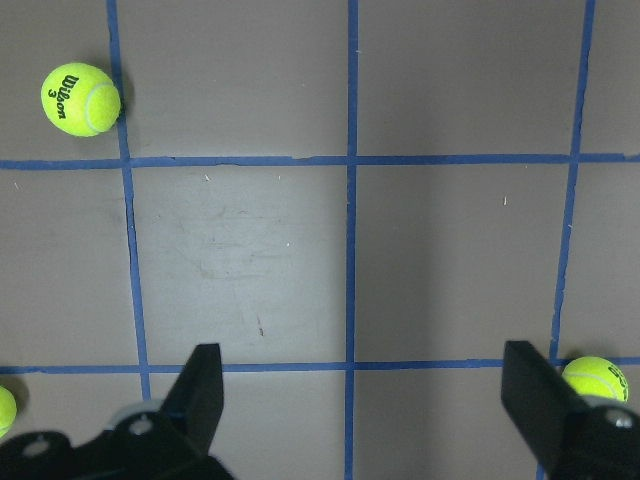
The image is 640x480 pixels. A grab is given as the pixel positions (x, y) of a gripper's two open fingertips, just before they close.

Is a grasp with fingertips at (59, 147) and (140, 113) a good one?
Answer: No

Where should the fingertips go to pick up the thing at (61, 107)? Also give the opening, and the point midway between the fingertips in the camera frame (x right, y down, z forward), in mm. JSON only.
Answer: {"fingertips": [[82, 147], [87, 52]], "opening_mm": 88, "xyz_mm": [-232, -131, 444]}

